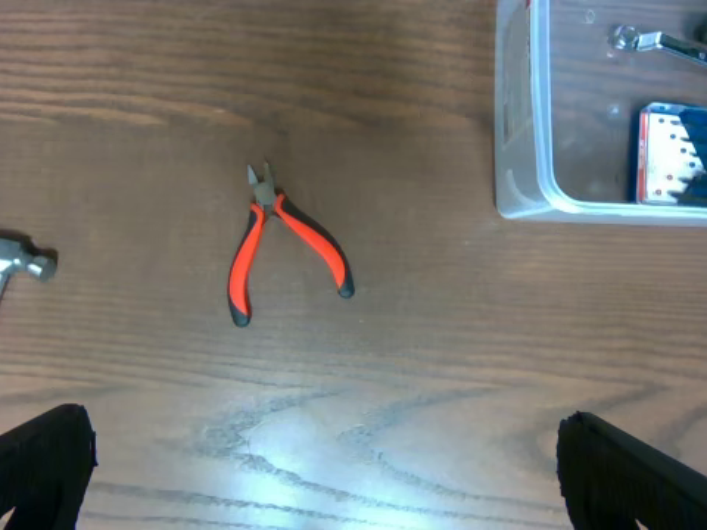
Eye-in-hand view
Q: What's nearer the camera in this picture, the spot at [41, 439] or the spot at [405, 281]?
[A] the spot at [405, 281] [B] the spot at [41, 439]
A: [B]
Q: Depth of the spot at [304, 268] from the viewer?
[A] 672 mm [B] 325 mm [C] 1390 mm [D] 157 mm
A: [B]
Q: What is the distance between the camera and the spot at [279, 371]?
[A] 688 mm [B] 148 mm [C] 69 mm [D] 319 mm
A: [D]
